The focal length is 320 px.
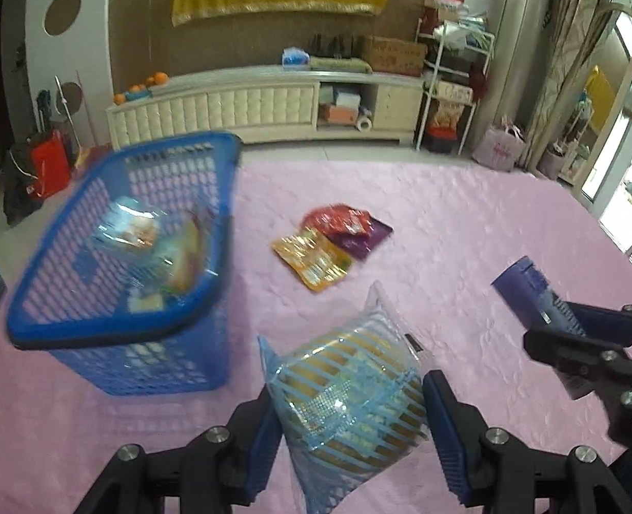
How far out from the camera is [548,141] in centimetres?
159.9

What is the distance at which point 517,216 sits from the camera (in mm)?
471

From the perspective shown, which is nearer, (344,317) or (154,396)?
(154,396)

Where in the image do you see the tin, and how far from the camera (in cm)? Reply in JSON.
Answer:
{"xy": [529, 291], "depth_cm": 12.5}

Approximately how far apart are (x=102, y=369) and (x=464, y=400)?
11.76 inches

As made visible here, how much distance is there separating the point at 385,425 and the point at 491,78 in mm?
2010

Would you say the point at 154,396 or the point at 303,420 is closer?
the point at 303,420

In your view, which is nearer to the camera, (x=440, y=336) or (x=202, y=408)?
(x=202, y=408)

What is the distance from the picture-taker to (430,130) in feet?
5.41

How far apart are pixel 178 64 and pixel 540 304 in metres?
2.06

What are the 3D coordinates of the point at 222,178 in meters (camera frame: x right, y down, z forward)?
(-0.078, -0.066, 0.250)

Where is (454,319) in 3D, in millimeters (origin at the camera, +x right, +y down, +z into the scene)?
(146, 64, 304)

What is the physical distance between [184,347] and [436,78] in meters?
1.79

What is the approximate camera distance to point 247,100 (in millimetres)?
1442

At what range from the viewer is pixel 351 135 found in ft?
5.50

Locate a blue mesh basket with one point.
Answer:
(144, 358)

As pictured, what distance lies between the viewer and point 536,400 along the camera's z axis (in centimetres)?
22.8

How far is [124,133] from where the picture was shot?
1384mm

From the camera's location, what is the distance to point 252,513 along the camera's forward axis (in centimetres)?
16.7
